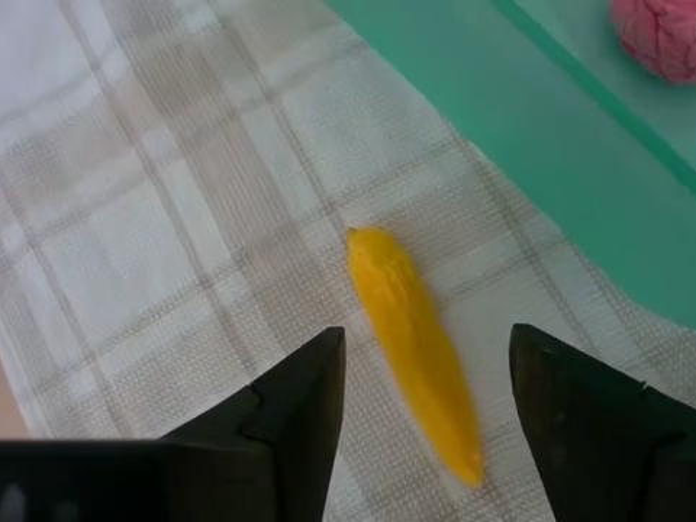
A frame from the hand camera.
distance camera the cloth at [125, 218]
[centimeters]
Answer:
Around 13cm
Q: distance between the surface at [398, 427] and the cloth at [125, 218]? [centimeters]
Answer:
Around 9cm
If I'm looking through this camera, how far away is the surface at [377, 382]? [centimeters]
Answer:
Around 12cm
